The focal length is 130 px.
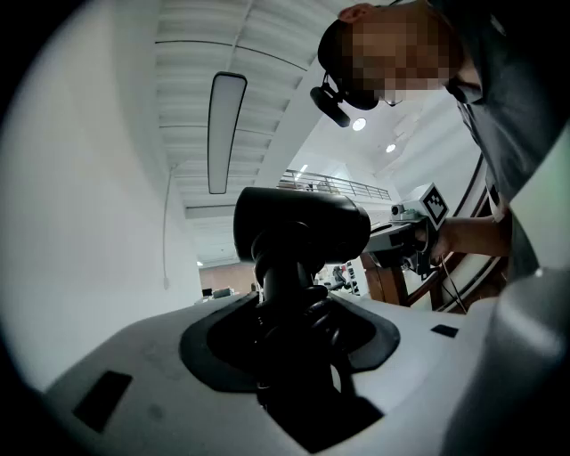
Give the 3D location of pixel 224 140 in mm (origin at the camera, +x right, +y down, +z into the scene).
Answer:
(-409, -590, 756)

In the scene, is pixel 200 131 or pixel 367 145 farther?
pixel 367 145

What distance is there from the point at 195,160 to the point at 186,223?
3.655ft

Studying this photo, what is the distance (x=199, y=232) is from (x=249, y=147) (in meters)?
2.283

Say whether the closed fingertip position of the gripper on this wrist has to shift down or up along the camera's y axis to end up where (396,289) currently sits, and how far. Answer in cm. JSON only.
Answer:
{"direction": "down", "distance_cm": 17.6}

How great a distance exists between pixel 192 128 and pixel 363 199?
16.037ft

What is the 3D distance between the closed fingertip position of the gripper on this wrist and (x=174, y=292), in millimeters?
1377

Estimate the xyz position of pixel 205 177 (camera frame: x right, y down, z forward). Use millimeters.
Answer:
(-943, -595, 1375)

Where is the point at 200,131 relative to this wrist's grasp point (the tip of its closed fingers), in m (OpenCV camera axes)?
(-0.720, -0.866, 0.754)

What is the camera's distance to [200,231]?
256.4 cm

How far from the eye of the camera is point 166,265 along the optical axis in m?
0.885

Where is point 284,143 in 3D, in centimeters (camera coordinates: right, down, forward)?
(-1.8, -80.4, 114.9)

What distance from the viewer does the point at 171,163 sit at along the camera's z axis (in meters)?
1.012

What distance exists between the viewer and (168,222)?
1042 mm

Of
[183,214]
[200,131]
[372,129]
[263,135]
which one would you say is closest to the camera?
[200,131]

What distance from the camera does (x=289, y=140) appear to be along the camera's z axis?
43.53 inches

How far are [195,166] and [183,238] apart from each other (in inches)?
37.70

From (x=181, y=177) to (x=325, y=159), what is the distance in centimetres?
505.2

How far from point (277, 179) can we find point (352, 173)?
204.25 inches

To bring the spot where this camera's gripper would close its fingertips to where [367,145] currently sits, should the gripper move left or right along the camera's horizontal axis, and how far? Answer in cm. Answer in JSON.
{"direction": "right", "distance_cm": 350.1}

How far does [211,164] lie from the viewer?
90.5 centimetres

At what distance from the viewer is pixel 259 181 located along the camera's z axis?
5.467 ft

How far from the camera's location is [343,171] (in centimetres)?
528.7

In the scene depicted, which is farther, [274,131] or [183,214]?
[183,214]

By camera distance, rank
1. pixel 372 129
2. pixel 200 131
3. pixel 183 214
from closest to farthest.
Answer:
pixel 200 131 → pixel 183 214 → pixel 372 129

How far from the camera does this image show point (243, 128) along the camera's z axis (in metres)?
0.983

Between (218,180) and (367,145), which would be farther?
(367,145)
